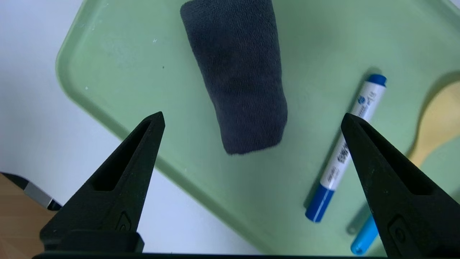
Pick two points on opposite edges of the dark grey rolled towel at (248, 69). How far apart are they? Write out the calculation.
True size ≈ 6.2 cm
Edge pixels: (203, 80), (280, 62)
Size in the image = √((280 − 203)² + (80 − 62)²) = 79 px
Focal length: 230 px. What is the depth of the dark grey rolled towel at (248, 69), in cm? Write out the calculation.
Depth = focal length × true size / size in the image = 230 × 6.2 / 79 = 18.1 cm
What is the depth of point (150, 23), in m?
0.217
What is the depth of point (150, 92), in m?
0.234
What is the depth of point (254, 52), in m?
0.167
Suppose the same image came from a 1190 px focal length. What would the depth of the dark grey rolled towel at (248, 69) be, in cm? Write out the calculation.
Depth = focal length × true size / size in the image = 1190 × 6.2 / 79 = 93.4 cm
